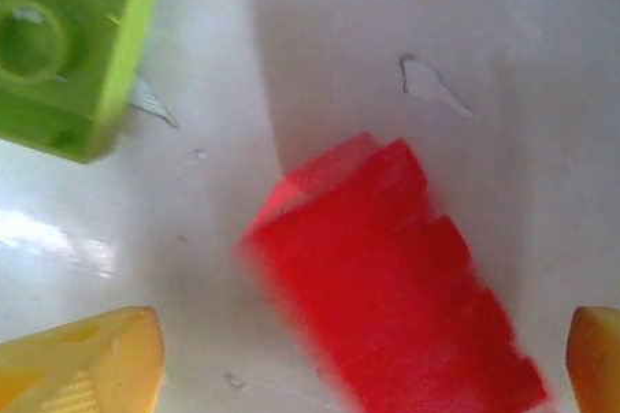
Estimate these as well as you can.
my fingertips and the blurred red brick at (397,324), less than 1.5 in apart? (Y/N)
Y

